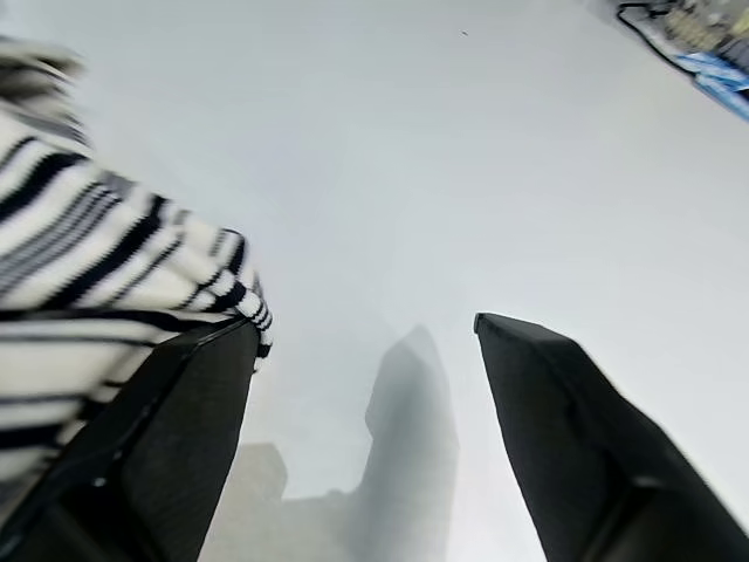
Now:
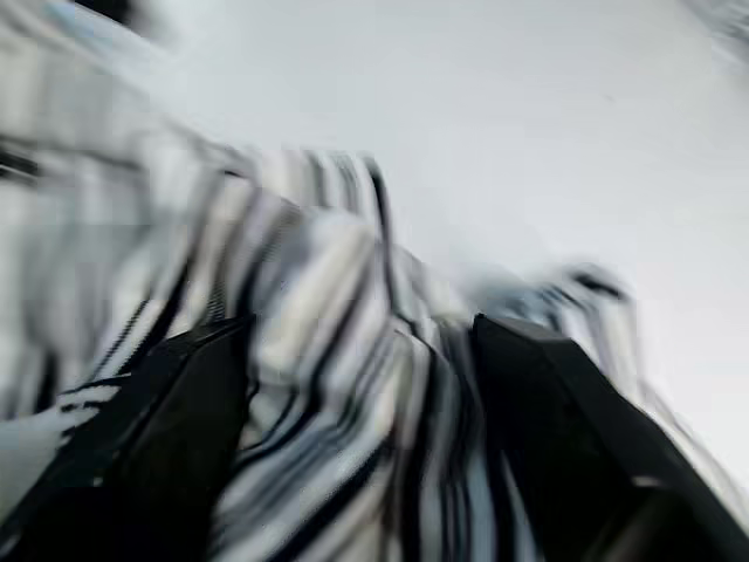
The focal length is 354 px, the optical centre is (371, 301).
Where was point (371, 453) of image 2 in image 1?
moved
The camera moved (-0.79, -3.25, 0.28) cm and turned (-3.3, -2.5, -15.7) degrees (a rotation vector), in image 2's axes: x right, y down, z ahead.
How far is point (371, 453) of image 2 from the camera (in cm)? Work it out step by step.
Same point in image 1: it moved, so can't triangulate
Depth by eye ≈ 7.7 cm
